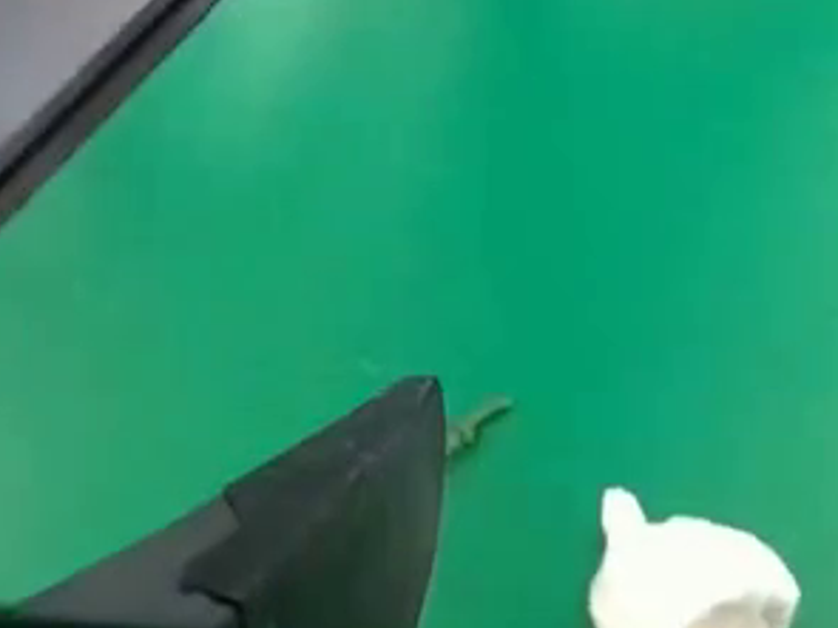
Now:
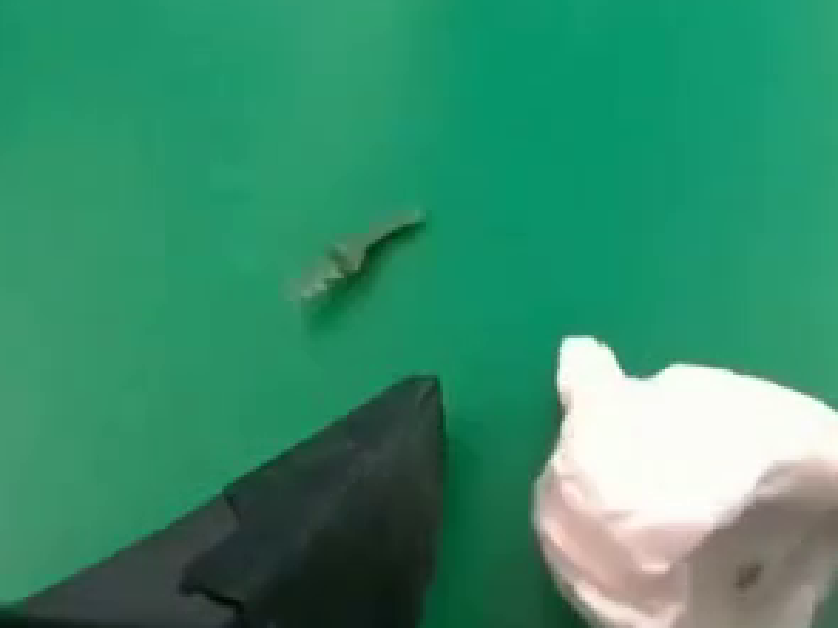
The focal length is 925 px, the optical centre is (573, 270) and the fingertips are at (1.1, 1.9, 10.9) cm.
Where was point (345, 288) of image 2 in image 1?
[460, 453]
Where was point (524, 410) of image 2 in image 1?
[582, 541]
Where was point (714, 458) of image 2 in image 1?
[696, 572]
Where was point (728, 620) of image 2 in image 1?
out of view
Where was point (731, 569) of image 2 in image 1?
out of view
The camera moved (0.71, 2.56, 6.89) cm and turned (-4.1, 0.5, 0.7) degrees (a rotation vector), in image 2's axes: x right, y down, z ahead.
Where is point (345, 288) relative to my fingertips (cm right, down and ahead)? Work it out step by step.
Same point in image 1: (460, 453)
Lens distortion: small
With the camera's turn undone = (460, 453) rotated by (4.1, -0.5, -0.7) degrees = (455, 387)
Parallax in x = 455 - 345 = 110 px
Pixels from centre = 455 - 573 = -118 px
Depth = (focal length · move right - pixels from centre · move ahead) / parallax = (925 · 0.71 - (-118) · 6.89) / 110 = (656.75 - (-813.02)) / 110 = 1469.77 / 110 = 13.4 cm
Right of the camera = (x - centre x) · depth / focal length = (345 - 573) · 13.4 / 925 = -3.3 cm
Down from the camera = (y - centre y) · depth / focal length = (288 - 270) · 13.4 / 925 = 0.3 cm
From the fingertips = (right, down, depth) - fingertips = (-3.3, 0.3, 13.4) - (1.1, 1.9, 10.9) = (-4.4, -1.6, 2.5) cm
Between the fingers? no
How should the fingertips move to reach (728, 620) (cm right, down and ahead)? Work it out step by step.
Same point in image 1: out of view, so can't triangulate
Depth ≈ 9.7 cm
Right of the camera = (x - centre x) · depth / focal length = (728 - 573) · 9.7 / 925 = 1.6 cm
Down from the camera = (y - centre y) · depth / focal length = (620 - 270) · 9.7 / 925 = 3.7 cm
From the fingertips = (right, down, depth) - fingertips = (1.6, 3.7, 9.7) - (1.1, 1.9, 10.9) = (0.5, 1.8, -1.2) cm
Between the fingers? maybe
